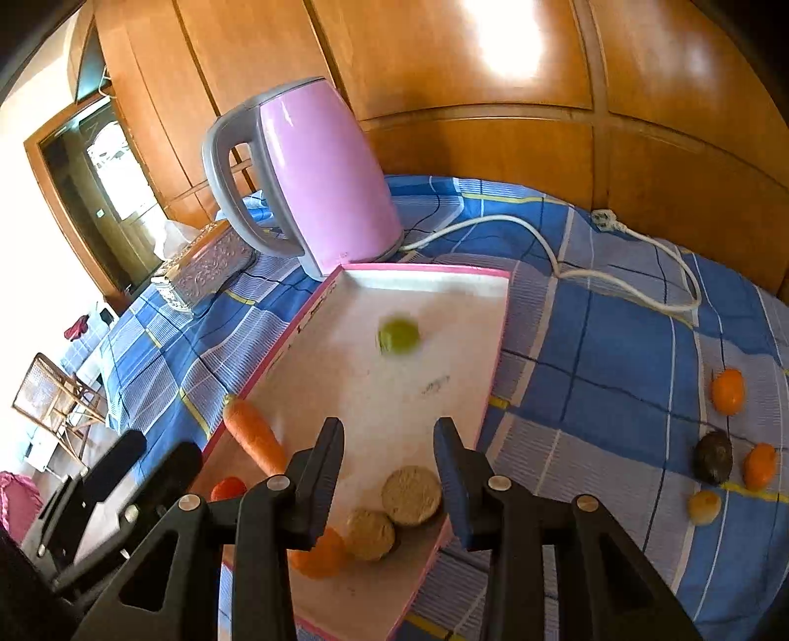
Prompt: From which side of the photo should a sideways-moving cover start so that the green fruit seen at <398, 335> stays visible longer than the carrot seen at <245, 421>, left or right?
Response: left

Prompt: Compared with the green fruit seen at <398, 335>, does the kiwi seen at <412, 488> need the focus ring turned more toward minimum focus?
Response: yes

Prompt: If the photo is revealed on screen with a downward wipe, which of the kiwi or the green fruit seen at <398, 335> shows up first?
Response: the green fruit

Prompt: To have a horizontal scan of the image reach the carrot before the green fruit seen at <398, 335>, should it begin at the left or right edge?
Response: left

